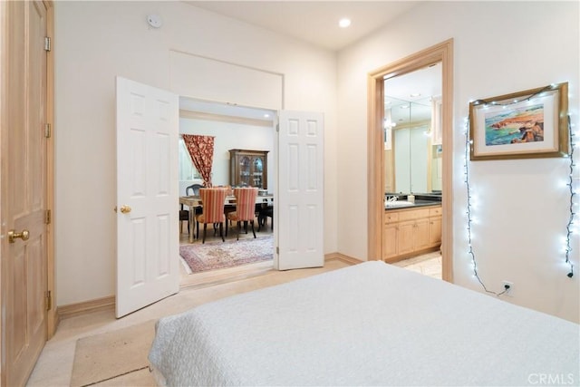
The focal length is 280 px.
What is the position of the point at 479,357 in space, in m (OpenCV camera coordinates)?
(0.58, 0.50, 0.86)

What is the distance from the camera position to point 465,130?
2553 millimetres

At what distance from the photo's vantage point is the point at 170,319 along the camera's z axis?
1241mm

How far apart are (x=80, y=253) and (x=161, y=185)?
0.89 m

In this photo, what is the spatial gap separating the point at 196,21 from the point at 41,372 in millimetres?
3241

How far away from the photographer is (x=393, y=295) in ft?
4.36

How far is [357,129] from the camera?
3.70m

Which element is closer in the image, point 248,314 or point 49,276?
point 248,314

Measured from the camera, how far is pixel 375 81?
348 centimetres

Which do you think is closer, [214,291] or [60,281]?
[60,281]

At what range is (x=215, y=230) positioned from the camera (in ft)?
18.0

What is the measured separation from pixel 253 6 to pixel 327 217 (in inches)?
107

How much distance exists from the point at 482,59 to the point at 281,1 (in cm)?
200

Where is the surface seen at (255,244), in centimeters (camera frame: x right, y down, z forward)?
(-60, 87, 484)

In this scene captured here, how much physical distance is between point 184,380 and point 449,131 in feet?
9.24

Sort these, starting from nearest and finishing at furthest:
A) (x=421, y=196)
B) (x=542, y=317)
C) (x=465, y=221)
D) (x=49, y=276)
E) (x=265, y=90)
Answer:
(x=542, y=317) < (x=49, y=276) < (x=465, y=221) < (x=265, y=90) < (x=421, y=196)

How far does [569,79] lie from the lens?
197 cm

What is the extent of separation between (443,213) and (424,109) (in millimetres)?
3224

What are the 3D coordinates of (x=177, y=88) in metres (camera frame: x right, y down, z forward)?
(-1.18, -1.10, 2.95)

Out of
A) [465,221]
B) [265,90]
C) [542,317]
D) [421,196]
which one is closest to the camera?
[542,317]

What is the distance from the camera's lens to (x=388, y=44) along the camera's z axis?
10.8ft

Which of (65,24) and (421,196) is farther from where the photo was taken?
(421,196)

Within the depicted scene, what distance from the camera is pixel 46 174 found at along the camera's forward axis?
2029mm
